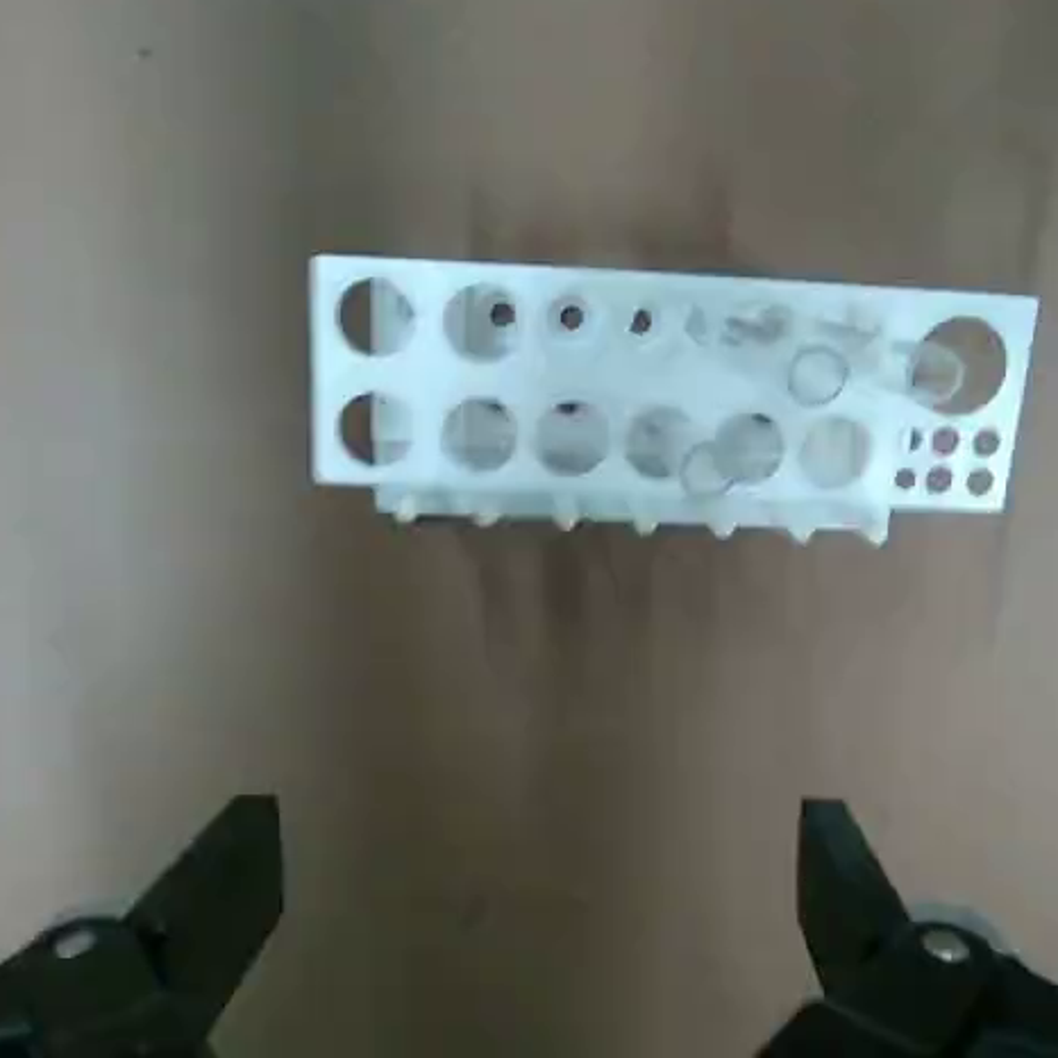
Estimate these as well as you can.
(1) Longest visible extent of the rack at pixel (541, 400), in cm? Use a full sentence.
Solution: The actual length of the rack at pixel (541, 400) is close to 22 cm.
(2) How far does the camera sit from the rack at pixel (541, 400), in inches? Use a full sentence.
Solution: Relative to the camera, the rack at pixel (541, 400) sits at a depth of 11 in.
